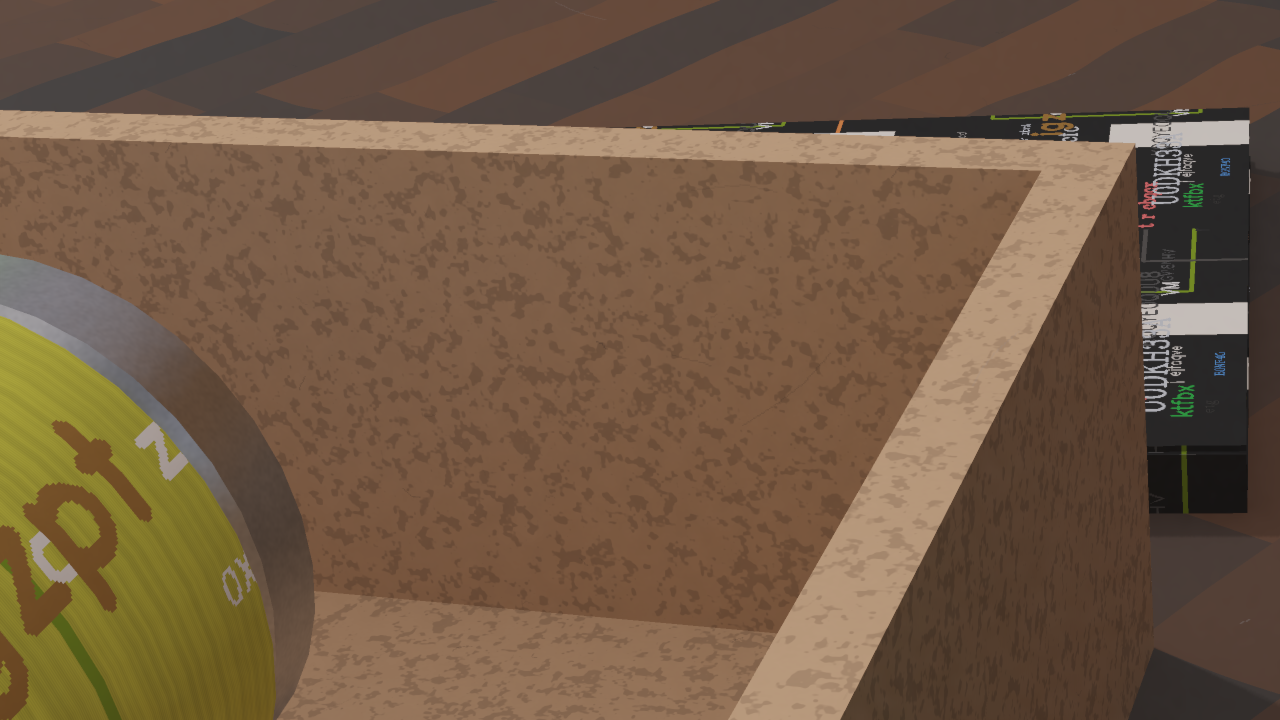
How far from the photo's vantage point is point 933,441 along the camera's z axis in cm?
30.4

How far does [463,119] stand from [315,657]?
22.1cm

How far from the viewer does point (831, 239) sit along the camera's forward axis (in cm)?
38.1

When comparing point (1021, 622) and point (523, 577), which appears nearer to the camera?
point (1021, 622)

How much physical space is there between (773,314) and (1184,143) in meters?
0.17

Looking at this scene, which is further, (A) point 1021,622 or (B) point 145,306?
(B) point 145,306

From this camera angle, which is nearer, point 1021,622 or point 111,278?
point 1021,622

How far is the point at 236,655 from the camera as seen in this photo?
1.096ft

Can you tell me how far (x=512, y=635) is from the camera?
16.51 inches

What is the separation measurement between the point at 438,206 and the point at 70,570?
103mm

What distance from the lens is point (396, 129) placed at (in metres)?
0.41

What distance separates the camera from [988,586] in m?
0.31

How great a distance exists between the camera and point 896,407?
0.39 metres

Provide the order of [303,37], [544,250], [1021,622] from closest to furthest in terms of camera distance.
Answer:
[1021,622] < [544,250] < [303,37]

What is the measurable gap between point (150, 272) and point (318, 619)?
0.06 m

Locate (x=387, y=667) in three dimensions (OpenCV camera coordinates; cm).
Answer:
(-3.6, 4.4, 41.5)

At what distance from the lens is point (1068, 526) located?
0.35 metres

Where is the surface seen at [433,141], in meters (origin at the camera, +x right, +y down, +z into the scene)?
(-0.028, -0.030, 0.399)

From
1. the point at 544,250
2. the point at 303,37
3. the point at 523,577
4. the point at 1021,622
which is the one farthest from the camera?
the point at 303,37

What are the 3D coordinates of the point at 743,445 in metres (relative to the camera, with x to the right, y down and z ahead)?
(0.014, 0.012, 0.400)

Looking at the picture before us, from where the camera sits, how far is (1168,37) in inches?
24.34

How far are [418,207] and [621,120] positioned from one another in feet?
0.70

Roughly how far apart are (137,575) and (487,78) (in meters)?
0.33
